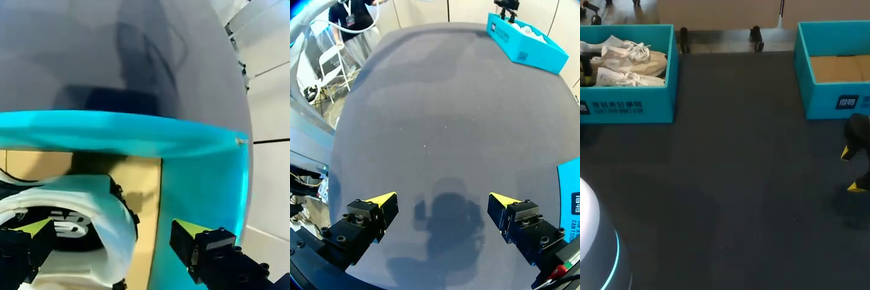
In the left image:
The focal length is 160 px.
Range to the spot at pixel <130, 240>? I'd estimate 9.9 centimeters.
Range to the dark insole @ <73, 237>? I'd estimate 13.4 centimeters.
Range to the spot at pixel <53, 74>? I'd estimate 19.2 centimeters.
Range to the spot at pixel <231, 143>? I'd estimate 9.4 centimeters.
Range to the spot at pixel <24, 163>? I'd estimate 16.4 centimeters.
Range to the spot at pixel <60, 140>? I'd estimate 10.0 centimeters.
